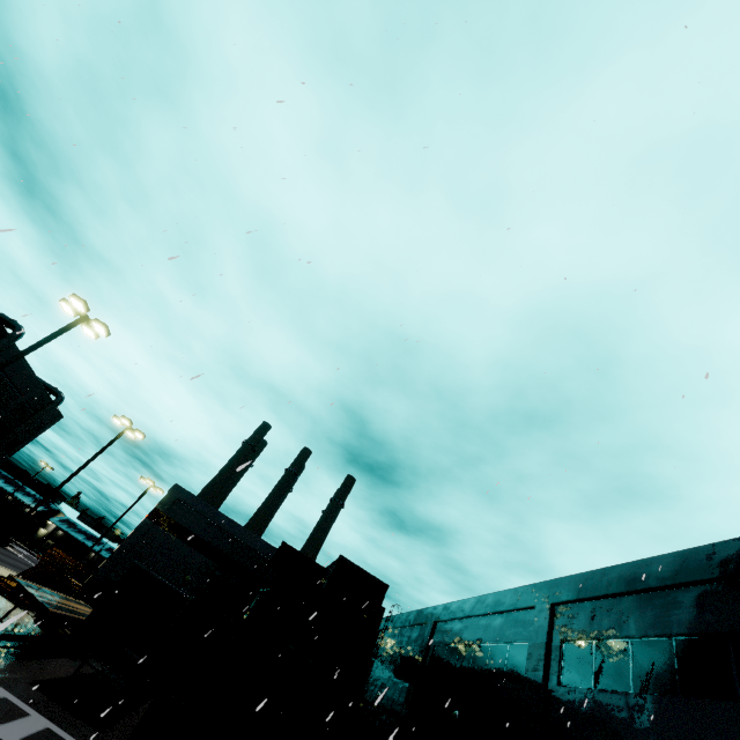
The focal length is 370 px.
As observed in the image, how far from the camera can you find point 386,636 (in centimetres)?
2991

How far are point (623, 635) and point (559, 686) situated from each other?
321 centimetres

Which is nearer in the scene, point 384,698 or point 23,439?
point 384,698

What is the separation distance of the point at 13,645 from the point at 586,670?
20.6 meters

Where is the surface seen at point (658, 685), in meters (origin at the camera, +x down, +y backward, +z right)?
(8.79, -10.32, 8.05)

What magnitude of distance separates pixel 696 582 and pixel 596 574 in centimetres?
381

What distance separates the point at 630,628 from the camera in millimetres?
11812

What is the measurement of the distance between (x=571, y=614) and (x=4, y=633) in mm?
21021

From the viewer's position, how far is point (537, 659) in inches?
562

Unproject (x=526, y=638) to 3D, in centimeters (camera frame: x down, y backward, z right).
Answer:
(1140, -1570, 665)

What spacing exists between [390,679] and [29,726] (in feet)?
73.6

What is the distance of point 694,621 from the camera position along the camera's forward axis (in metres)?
10.3

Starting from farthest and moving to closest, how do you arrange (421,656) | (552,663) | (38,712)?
(421,656) > (552,663) > (38,712)

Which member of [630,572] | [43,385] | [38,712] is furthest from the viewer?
[43,385]

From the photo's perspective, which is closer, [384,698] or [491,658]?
[491,658]

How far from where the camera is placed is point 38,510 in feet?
249

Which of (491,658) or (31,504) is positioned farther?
(31,504)

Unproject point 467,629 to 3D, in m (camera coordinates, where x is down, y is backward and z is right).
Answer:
(14.06, -20.05, 5.29)

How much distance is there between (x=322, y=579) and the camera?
697 inches

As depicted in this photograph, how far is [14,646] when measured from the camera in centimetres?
1369

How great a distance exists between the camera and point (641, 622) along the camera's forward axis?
38.1 feet

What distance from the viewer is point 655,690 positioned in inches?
406

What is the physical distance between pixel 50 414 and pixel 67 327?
48.5 m
